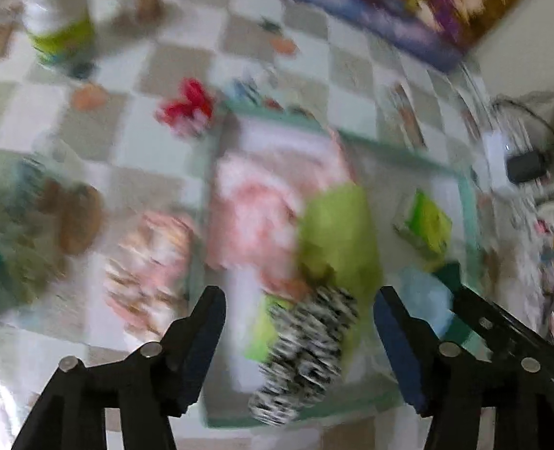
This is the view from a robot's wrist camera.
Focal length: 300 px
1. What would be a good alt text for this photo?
Black gripper fingers reach over a divided tray of colourful cloths on a checked surface.
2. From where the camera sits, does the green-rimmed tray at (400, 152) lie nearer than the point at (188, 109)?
no
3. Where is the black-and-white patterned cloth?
In the tray, between the gripper fingers
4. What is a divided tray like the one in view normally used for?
Holding and sorting items
